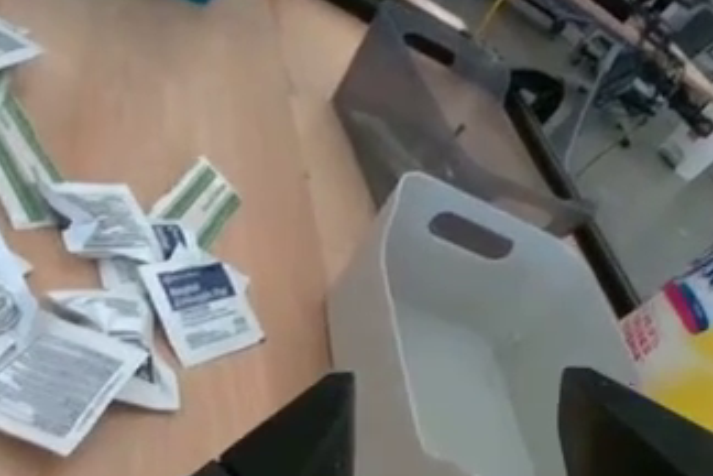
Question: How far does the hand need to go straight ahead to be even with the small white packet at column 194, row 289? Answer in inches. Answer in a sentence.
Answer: The small white packet at column 194, row 289 lies ahead of the gripper tips, along the gripper axis, by 8.0 in.

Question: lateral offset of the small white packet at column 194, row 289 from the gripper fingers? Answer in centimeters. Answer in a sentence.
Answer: The lateral move that lines the hand up with the small white packet at column 194, row 289 is 9.8 cm left.

